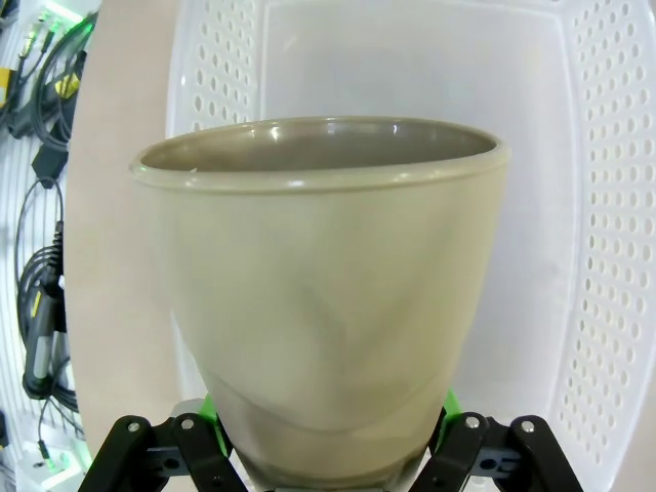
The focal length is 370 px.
deeper object, the spot at pixel x=199, y=414 vs the spot at pixel x=121, y=172: The spot at pixel x=121, y=172
deeper object, the spot at pixel x=438, y=152 vs the spot at pixel x=21, y=210: The spot at pixel x=21, y=210
deeper object, the spot at pixel x=201, y=166 vs the spot at pixel x=628, y=300: The spot at pixel x=628, y=300
Euclidean distance the spot at pixel x=438, y=152 to the spot at pixel x=121, y=172: 0.231 m
measured depth of the spot at pixel x=379, y=418: 0.081 m
